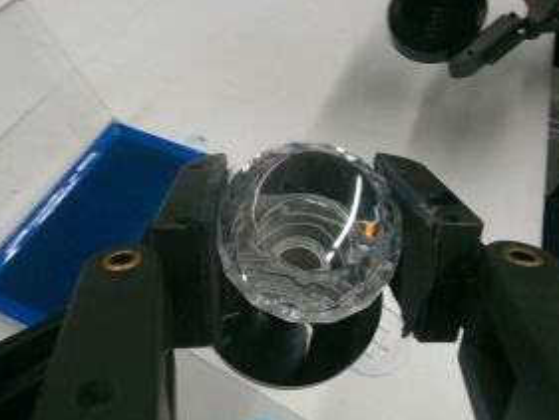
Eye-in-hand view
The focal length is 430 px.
1. Let me know the depth of the spot at pixel (406, 279).
Its depth is about 94 millimeters.
2. Could you tell me how far apart the spot at pixel (380, 353) and the spot at pixel (406, 279) really are?
approx 139 millimeters
3. distance from the spot at pixel (550, 46) to the spot at pixel (498, 389)?
It comes to 394 millimeters.
